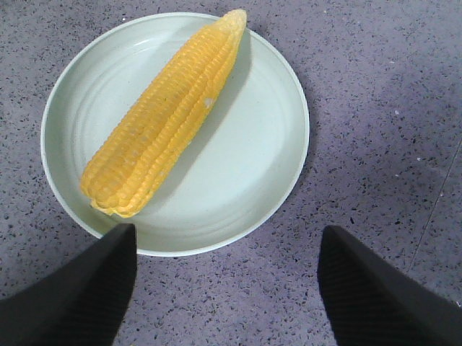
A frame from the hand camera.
Prompt: What's the minimum gripper opening that fits around the golden cob in inches?
Response: 1.8

Prompt: which is deeper the golden cob or the cream plate
Response: cream plate

Prompt: What's the physical length of the golden cob in inches?
Response: 7.0

Prompt: Using depth, how far is the golden cob at pixel [123, 176] from the cream plate at pixel [236, 173] in inches?
Response: 3.4

